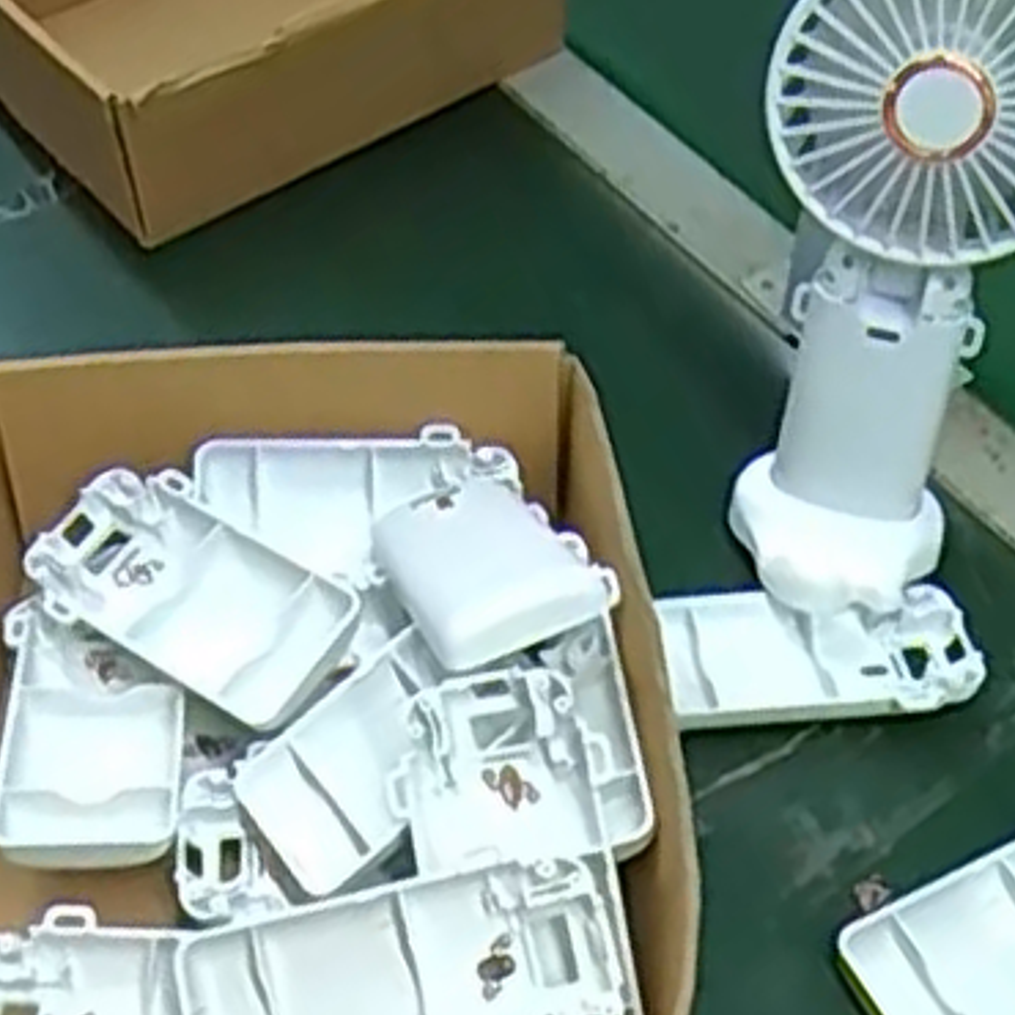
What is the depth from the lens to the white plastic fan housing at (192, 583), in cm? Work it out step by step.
Opposite edges: (62, 517), (327, 674)
Real span parallel to the image plane ≈ 8.5 cm
Span in the image = √((327 - 62)² + (674 - 517)²) = 308 px
Focal length ≈ 1590 px
Distance from the camera = focal length × real span / span in the image = 1590 × 8.5 / 308 = 43.9 cm
